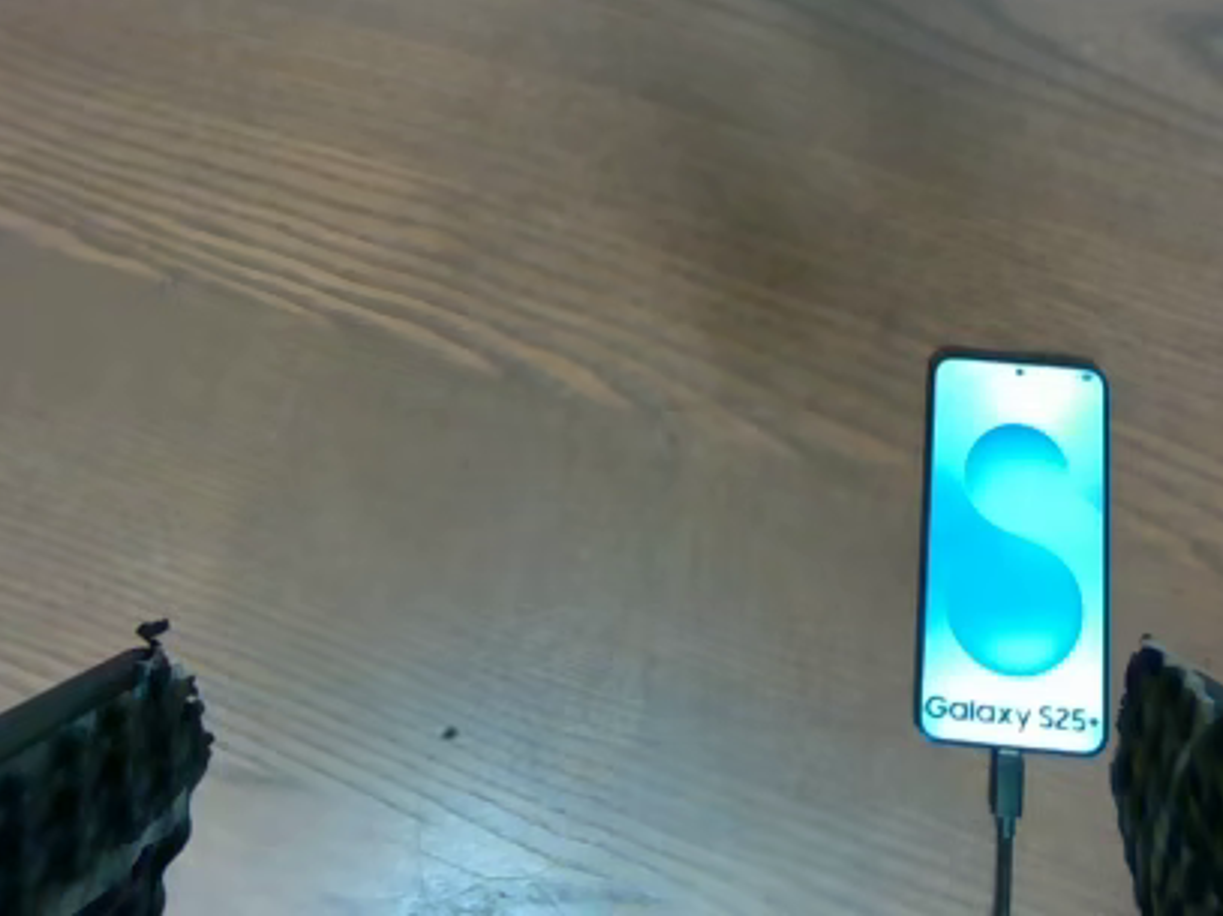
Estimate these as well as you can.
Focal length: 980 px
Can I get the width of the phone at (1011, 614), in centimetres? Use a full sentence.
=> A gripper closing on the phone at (1011, 614) needs an opening of about 7.5 centimetres.
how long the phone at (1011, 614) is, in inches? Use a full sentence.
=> At full length, the phone at (1011, 614) measures close to 6.2 inches.
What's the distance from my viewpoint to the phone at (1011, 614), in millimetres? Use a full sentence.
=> The z-distance from the camera to the phone at (1011, 614) is 392 millimetres.
